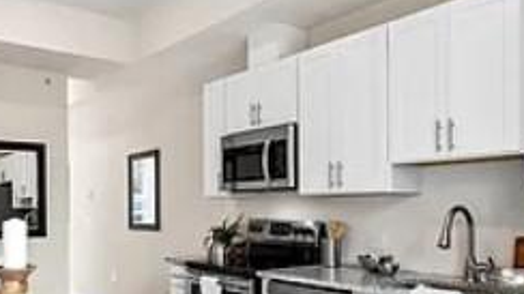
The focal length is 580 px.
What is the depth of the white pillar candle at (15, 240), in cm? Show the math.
Opposite edges: (15, 217), (15, 269)
Actual size ≈ 14.2 cm
Size in pixels = 269 − 217 = 52 px
Distance = focal length × actual size ÷ size in pixels = 580 × 14.2 ÷ 52 = 158.4 cm
